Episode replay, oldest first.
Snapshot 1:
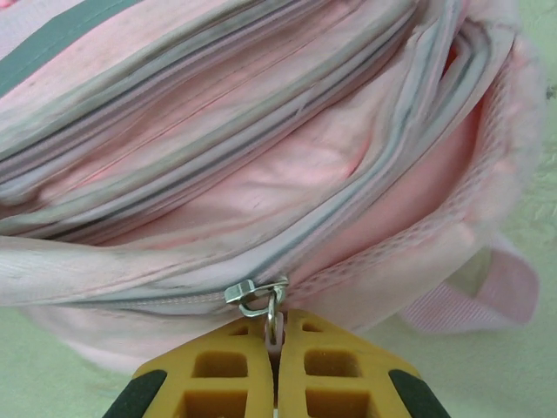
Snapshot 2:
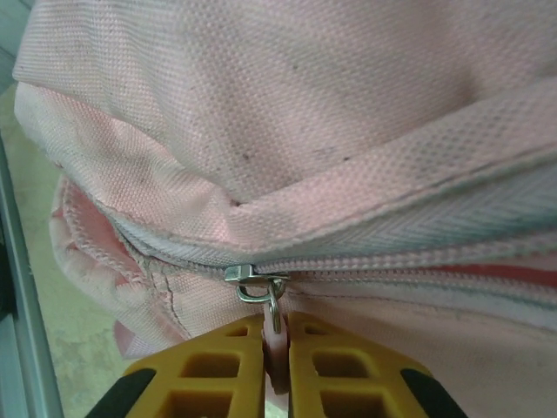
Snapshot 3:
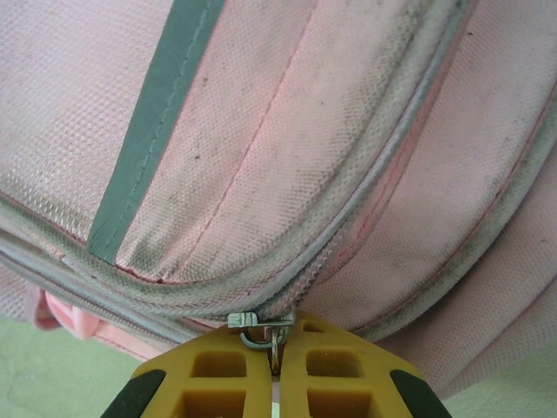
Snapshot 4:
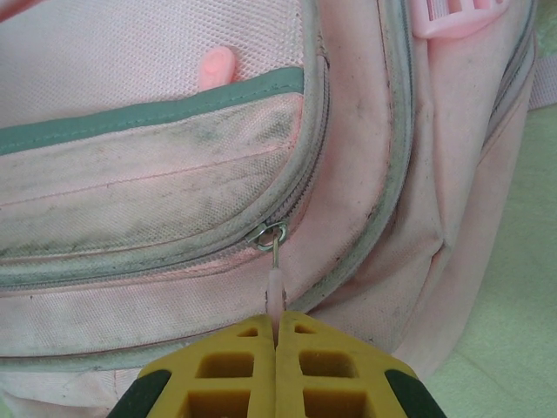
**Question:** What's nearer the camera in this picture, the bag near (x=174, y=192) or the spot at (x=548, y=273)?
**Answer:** the bag near (x=174, y=192)

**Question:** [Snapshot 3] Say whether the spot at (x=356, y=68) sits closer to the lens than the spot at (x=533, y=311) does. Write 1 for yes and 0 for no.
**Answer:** 1

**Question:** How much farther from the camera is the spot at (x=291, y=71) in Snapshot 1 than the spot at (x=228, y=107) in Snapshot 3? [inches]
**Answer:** 2.0 inches

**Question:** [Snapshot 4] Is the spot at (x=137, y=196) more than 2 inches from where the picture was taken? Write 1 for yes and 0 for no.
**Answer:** 1

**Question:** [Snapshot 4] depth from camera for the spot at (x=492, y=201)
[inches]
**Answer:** 5.9 inches

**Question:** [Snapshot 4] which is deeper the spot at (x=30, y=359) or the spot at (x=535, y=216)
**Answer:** the spot at (x=535, y=216)

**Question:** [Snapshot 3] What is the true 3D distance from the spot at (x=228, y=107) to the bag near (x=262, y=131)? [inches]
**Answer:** 0.4 inches

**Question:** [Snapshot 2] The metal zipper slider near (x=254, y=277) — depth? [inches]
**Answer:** 3.1 inches

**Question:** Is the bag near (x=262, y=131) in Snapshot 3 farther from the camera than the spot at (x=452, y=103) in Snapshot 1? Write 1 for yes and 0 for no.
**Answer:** 0

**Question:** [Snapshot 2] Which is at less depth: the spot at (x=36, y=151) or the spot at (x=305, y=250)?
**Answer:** the spot at (x=305, y=250)

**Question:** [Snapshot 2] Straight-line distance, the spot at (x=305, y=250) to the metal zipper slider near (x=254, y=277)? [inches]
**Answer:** 0.6 inches

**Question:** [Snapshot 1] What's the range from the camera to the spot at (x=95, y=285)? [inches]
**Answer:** 3.8 inches

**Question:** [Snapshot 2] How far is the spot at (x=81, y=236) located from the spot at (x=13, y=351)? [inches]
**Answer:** 9.7 inches

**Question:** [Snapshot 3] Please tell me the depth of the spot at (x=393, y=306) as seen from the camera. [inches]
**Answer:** 3.8 inches

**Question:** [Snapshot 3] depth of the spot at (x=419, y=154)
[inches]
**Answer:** 3.4 inches

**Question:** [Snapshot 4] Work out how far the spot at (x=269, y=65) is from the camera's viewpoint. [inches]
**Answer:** 4.8 inches

